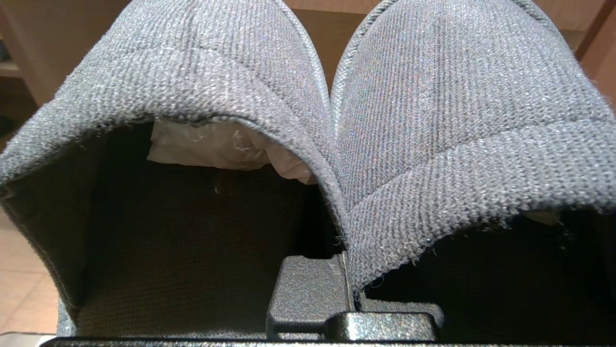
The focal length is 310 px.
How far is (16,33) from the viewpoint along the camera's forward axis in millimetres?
665

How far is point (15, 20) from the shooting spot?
25.97 inches

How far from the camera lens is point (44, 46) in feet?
2.39

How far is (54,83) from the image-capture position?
0.76 metres

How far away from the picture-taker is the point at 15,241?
84.7cm

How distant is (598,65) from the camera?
594 mm

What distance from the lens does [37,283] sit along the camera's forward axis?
2.509 ft

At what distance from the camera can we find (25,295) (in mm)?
741
